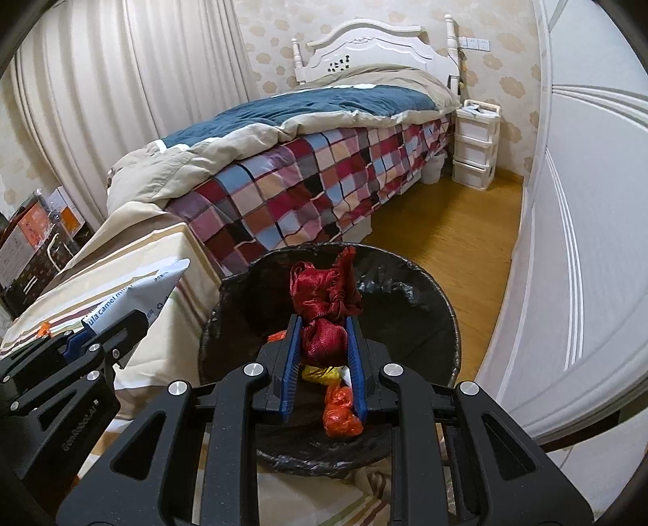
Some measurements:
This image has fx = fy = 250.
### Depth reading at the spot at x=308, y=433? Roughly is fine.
~0.25 metres

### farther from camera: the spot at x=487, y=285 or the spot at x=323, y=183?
the spot at x=487, y=285

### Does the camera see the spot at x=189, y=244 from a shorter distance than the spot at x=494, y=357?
yes

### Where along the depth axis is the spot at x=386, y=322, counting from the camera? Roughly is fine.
~0.30 metres

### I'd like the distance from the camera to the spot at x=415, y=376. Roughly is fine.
~0.07 metres

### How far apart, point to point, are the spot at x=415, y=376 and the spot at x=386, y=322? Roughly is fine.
~0.24 metres

